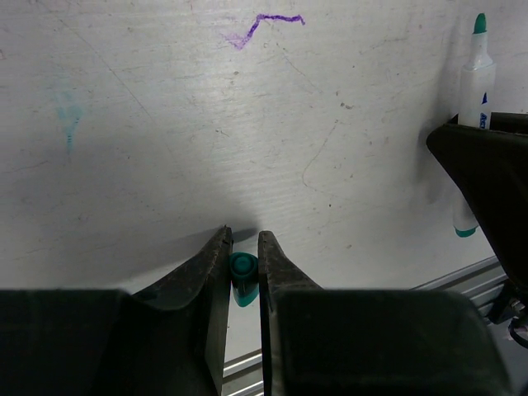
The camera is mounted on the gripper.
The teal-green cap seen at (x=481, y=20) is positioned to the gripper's right.
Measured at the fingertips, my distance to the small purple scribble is 8.1cm.
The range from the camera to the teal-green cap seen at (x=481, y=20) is 13.1cm.
